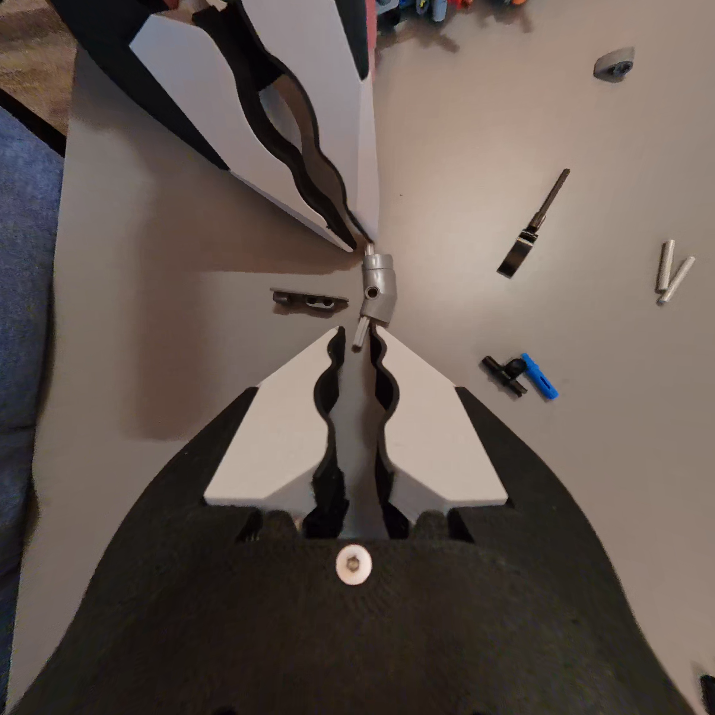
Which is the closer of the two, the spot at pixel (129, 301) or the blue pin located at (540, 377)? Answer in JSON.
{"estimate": "blue pin located at (540, 377)"}

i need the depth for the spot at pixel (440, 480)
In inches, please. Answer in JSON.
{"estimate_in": 2.6}

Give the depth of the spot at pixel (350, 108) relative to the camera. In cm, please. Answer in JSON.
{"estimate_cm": 10.4}

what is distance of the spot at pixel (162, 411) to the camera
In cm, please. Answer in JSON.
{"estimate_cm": 16.7}

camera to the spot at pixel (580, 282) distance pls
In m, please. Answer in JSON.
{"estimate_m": 0.145}

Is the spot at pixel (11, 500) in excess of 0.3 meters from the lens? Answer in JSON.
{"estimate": false}

